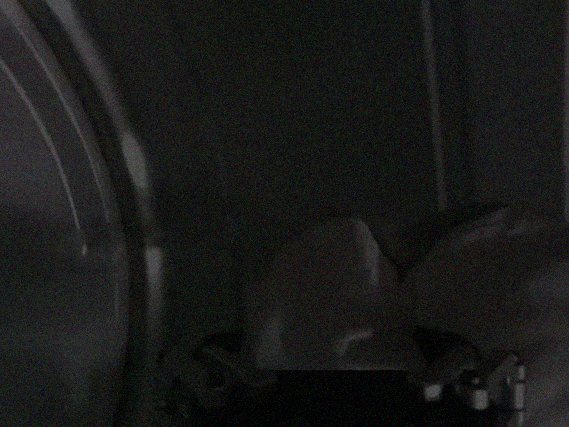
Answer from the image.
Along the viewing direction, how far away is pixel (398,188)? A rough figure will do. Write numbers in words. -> twenty-two centimetres
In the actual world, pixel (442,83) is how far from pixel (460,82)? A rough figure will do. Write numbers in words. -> one centimetre
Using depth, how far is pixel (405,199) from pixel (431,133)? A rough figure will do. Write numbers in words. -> four centimetres
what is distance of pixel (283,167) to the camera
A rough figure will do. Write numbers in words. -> twenty-two centimetres
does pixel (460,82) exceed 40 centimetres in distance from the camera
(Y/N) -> N
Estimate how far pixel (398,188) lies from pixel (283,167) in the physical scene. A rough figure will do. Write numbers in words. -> seven centimetres
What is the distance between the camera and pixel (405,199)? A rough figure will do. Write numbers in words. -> twenty-three centimetres
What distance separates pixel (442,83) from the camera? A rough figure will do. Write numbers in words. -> twenty-one centimetres
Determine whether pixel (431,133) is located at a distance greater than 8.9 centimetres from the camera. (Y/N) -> Y
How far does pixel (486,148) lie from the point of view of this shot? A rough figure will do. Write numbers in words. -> twenty-two centimetres
